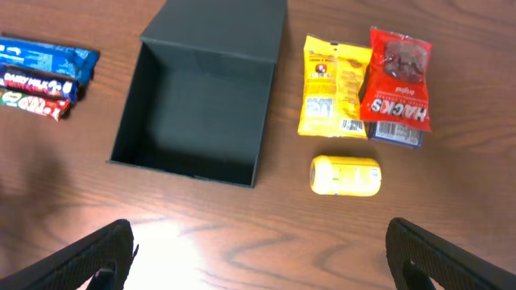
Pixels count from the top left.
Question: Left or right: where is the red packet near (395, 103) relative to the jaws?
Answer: right

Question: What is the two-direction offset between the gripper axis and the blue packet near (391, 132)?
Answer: 213 mm to the right and 84 mm down

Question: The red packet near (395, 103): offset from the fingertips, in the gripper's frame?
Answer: 222 mm to the right, 43 mm down and 337 mm forward

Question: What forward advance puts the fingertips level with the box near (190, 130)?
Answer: approx. 330 mm

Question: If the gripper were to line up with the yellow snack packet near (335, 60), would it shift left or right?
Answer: right

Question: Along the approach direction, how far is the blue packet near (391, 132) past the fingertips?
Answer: approx. 313 mm

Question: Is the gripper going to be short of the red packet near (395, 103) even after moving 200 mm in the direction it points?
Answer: yep

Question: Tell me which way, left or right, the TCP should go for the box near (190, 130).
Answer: left

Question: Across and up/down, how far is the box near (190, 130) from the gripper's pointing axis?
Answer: 109 mm to the left and 87 mm down

